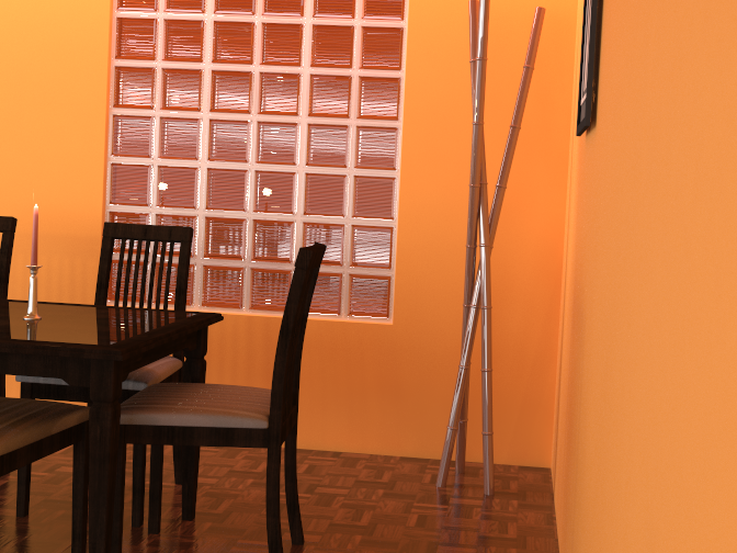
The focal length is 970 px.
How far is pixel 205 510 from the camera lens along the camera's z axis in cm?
286

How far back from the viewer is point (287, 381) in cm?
241

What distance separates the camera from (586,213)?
88.7 inches

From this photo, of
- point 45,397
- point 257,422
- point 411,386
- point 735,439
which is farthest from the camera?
point 411,386

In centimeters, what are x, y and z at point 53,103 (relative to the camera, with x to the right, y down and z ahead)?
(-115, -63, 360)

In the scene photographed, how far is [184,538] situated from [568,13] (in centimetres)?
208

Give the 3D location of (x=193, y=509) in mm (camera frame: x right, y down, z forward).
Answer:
(-484, 647, 2778)

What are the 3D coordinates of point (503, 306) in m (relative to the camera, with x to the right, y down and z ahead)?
(0.48, 0.11, 3.40)

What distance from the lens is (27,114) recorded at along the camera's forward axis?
3.62m

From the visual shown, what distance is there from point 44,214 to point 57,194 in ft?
0.29

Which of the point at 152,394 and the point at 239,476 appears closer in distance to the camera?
the point at 152,394

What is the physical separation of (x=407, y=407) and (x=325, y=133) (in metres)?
1.02

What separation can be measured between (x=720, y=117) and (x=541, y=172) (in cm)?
264

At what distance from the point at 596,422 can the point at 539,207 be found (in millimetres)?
1746

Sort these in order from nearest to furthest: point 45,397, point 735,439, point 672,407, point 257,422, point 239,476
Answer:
point 735,439, point 672,407, point 257,422, point 45,397, point 239,476

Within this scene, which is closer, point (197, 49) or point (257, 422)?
point (257, 422)

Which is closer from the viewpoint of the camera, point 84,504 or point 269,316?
point 84,504

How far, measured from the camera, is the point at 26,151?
3.63m

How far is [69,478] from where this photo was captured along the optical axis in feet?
10.2

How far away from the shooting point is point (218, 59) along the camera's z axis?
3.51m

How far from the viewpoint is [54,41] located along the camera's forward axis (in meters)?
3.58

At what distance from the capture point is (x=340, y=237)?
11.5ft

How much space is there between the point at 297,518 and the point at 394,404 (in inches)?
37.3
